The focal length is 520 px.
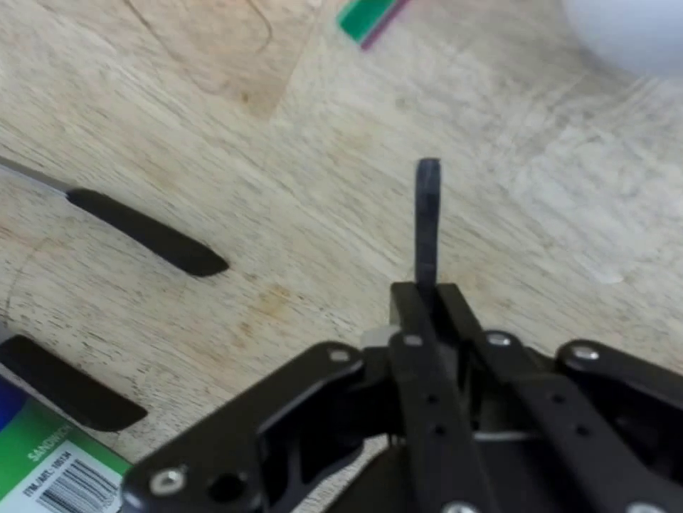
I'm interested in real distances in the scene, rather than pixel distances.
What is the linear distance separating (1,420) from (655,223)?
11.91 inches

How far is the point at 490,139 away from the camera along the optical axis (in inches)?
8.94

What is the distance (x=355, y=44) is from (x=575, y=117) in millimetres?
98

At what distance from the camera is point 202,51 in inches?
8.87

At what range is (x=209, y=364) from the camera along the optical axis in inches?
9.85

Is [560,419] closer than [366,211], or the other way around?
[560,419]

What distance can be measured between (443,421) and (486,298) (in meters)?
0.156

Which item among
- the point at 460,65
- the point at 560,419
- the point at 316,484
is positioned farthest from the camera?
the point at 460,65

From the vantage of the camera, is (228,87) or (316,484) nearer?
(316,484)

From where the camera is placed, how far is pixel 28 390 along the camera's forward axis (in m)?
0.258

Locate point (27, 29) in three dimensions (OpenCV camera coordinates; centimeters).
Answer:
(-13.8, -9.9, 22.7)

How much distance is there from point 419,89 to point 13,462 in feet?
0.767

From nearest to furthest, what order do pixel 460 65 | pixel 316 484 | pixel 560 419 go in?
pixel 560 419, pixel 316 484, pixel 460 65

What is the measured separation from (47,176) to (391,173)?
0.510ft

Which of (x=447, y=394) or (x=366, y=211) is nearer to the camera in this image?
(x=447, y=394)

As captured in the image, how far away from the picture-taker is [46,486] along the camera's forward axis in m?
0.218

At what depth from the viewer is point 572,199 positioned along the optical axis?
230 mm

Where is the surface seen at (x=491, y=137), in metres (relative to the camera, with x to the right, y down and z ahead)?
(0.065, -0.051, 0.227)

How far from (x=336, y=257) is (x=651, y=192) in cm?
13.9

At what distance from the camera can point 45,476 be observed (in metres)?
0.221

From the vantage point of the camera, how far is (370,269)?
239mm

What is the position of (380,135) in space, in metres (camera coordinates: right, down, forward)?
(0.017, -0.053, 0.229)

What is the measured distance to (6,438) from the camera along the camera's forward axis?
224 mm
